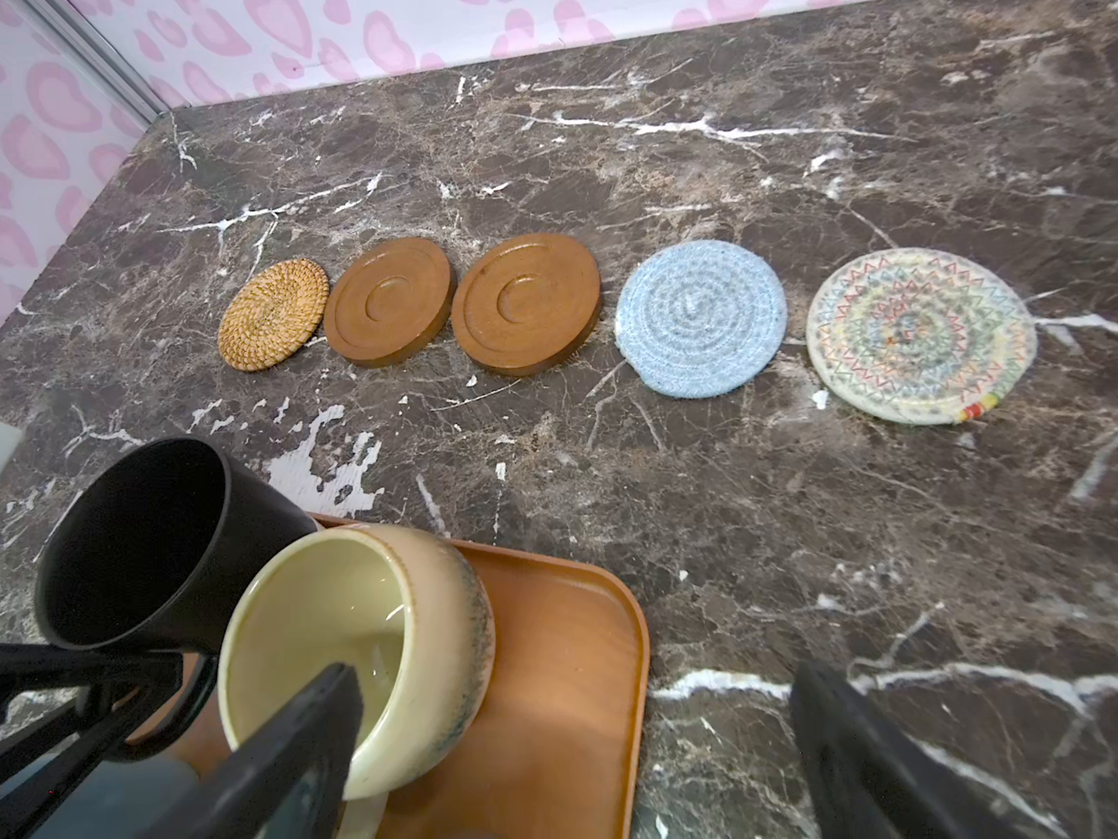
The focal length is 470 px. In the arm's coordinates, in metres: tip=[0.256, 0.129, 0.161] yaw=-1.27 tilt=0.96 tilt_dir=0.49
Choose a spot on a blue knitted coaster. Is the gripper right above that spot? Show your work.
Blue knitted coaster: pixel (699, 326)
Where the gripper would land: (646, 678)
Error right in the picture ≈ 0.046 m
Error up in the picture ≈ 0.179 m
Picture right, in the arm's axes = (cos(yaw), sin(yaw)) = (cos(-1.27), sin(-1.27)) = (0.296, -0.955)
Picture up, in the arm's axes = (-sin(yaw), cos(yaw)) = (0.955, 0.296)
Move = error right × picture right + error up × picture up = 0.046 × (0.296, -0.955) + 0.179 × (0.955, 0.296) = (0.185, 0.009) m
Target = tip + move = (0.256, 0.129) + (0.185, 0.009) = (0.441, 0.138) m
Length of the move = √(0.185² + 0.009²) = 0.185 m
Lined up (within 0.02 m)? 0.185 ≥ 0.02, so no
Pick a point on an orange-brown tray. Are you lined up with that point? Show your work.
Orange-brown tray: pixel (535, 773)
Where the gripper would land: (646, 678)
Error right in the picture ≈ -0.056 m
Error up in the picture ≈ -0.037 m
Picture right, in the arm's axes = (cos(yaw), sin(yaw)) = (cos(-1.27), sin(-1.27)) = (0.296, -0.955)
Picture up, in the arm's axes = (-sin(yaw), cos(yaw)) = (0.955, 0.296)
Move = error right × picture right + error up × picture up = -0.056 × (0.296, -0.955) + (-0.037) × (0.955, 0.296) = (-0.052, 0.043) m
Target = tip + move = (0.256, 0.129) + (-0.052, 0.043) = (0.204, 0.172) m
Length of the move = √((-0.052)² + 0.043²) = 0.067 m
Lined up (within 0.02 m)? 0.067 ≥ 0.02, so no
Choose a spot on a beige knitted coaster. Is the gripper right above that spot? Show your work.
Beige knitted coaster: pixel (274, 311)
Where the gripper would land: (646, 678)
Error right in the picture ≈ -0.295 m
Error up in the picture ≈ 0.262 m
Picture right, in the arm's axes = (cos(yaw), sin(yaw)) = (cos(-1.27), sin(-1.27)) = (0.296, -0.955)
Picture up, in the arm's axes = (-sin(yaw), cos(yaw)) = (0.955, 0.296)
Move = error right × picture right + error up × picture up = -0.295 × (0.296, -0.955) + 0.262 × (0.955, 0.296) = (0.163, 0.359) m
Target = tip + move = (0.256, 0.129) + (0.163, 0.359) = (0.419, 0.488) m
Length of the move = √(0.163² + 0.359²) = 0.394 m
Lined up (within 0.02 m)? 0.394 ≥ 0.02, so no
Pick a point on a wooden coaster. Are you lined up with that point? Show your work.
Wooden coaster: pixel (526, 300)
Where the gripper would land: (646, 678)
Error right in the picture ≈ -0.067 m
Error up in the picture ≈ 0.223 m
Picture right, in the arm's axes = (cos(yaw), sin(yaw)) = (cos(-1.27), sin(-1.27)) = (0.296, -0.955)
Picture up, in the arm's axes = (-sin(yaw), cos(yaw)) = (0.955, 0.296)
Move = error right × picture right + error up × picture up = -0.067 × (0.296, -0.955) + 0.223 × (0.955, 0.296) = (0.193, 0.130) m
Target = tip + move = (0.256, 0.129) + (0.193, 0.130) = (0.449, 0.259) m
Length of the move = √(0.193² + 0.130²) = 0.233 m
Lined up (within 0.02 m)? 0.233 ≥ 0.02, so no
